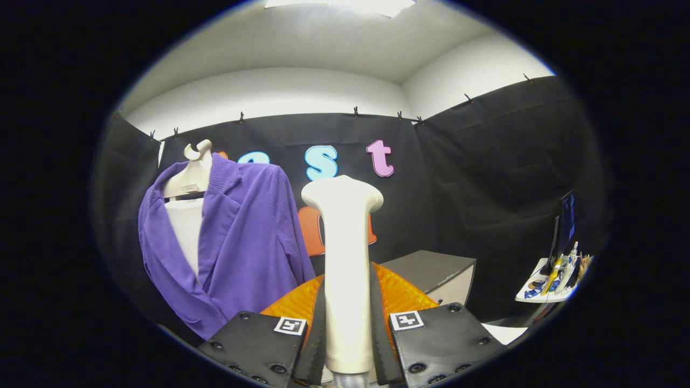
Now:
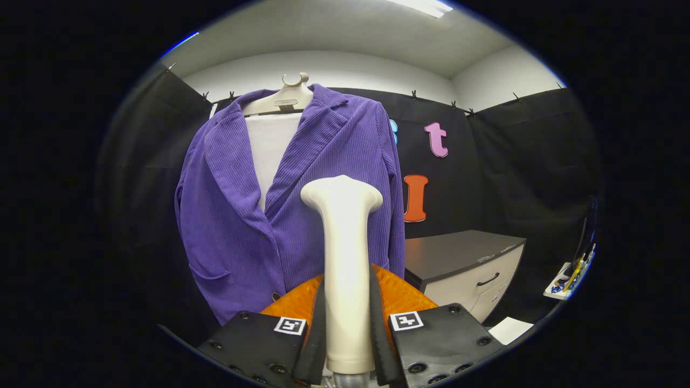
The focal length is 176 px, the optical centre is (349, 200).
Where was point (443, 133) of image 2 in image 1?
[387, 151]
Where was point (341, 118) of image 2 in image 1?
[234, 205]
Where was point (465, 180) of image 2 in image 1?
[414, 195]
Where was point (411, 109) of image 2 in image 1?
[352, 129]
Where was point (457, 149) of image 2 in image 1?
[405, 163]
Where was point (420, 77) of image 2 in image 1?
[368, 87]
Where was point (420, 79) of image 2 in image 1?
[367, 89]
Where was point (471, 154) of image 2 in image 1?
[420, 168]
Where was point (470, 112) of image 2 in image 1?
[418, 120]
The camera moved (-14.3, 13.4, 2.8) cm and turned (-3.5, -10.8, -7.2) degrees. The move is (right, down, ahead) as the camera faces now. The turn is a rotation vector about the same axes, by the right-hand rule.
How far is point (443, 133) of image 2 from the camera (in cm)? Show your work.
In image 1: (387, 151)
Lens distortion: too large to triangulate
Estimated depth: about 106.1 cm
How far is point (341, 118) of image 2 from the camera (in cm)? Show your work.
In image 1: (234, 205)
Lens distortion: too large to triangulate
Estimated depth: about 28.3 cm
